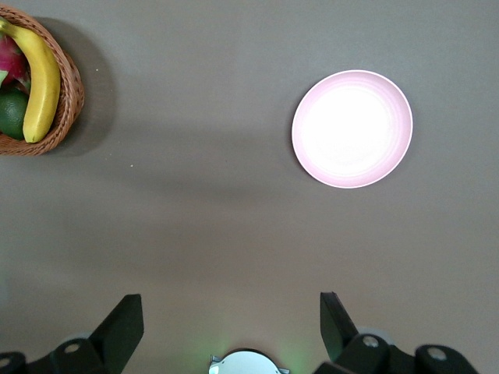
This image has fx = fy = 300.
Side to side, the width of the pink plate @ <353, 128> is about 19.5 cm.
